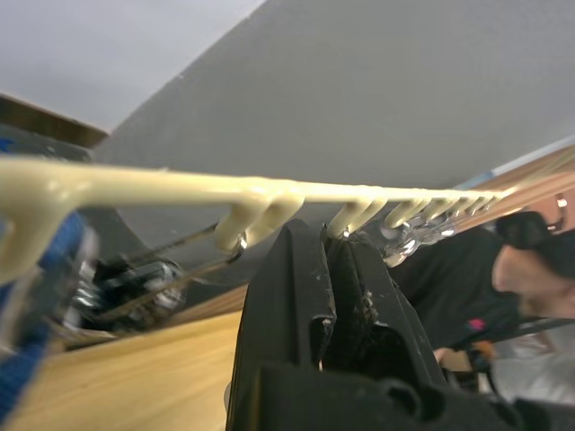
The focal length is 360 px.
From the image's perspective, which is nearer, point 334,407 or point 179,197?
point 334,407

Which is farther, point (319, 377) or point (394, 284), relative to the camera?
point (394, 284)

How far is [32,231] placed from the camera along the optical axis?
0.068m

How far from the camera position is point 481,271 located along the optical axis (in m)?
0.890

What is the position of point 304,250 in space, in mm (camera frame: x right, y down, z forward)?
(3, 7, 74)

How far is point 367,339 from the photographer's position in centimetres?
6.5

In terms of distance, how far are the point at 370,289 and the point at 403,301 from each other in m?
0.011

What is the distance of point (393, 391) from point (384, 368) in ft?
0.034

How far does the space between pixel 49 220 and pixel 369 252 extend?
2.58 inches

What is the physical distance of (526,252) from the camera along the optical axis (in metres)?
0.865

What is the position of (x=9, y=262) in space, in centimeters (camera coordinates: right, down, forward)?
(-6.2, 1.1, 7.7)

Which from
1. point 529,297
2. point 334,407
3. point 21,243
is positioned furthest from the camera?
point 529,297

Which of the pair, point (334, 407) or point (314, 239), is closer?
point (334, 407)

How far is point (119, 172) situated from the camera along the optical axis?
0.073 m

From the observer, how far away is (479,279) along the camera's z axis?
0.891 meters

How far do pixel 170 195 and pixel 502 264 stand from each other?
0.991 meters

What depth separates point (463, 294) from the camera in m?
0.898

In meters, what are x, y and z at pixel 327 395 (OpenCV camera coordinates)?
(0.005, 0.025, 0.049)

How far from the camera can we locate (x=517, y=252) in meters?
0.872

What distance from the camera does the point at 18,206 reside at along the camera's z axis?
0.063 m

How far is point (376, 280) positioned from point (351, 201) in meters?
0.023

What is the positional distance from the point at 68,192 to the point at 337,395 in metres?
0.058

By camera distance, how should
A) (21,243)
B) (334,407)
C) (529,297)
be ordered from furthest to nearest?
(529,297)
(21,243)
(334,407)
